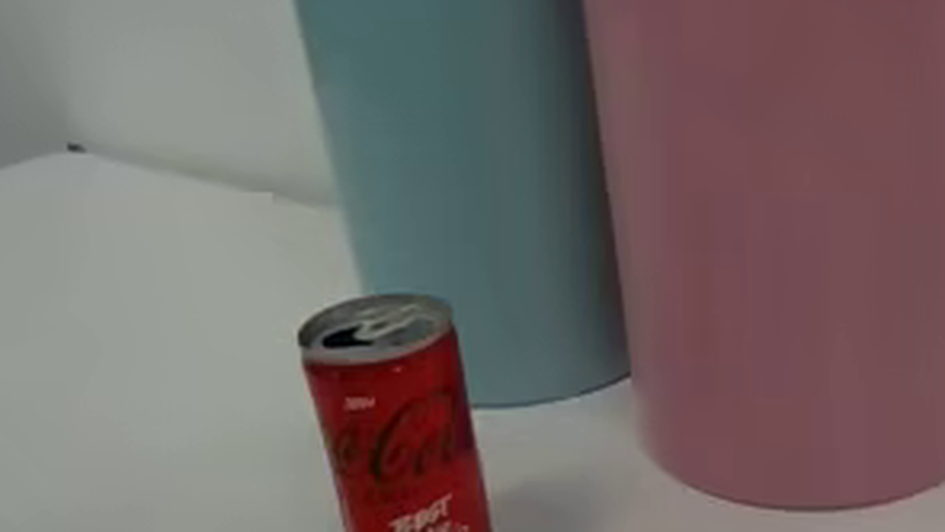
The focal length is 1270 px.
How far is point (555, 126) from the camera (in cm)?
52.1
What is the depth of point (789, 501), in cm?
48.2
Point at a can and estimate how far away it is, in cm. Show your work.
Pixel: (395, 453)
Edges: (330, 465), (475, 438)
Span in pixels = √((475 − 330)² + (465 − 438)²) = 147 px
Physical span ≈ 4.9 cm
Depth = focal length × physical span ÷ span in pixels = 1270 × 4.9 ÷ 147 = 42.3 cm
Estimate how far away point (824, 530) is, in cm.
47.1
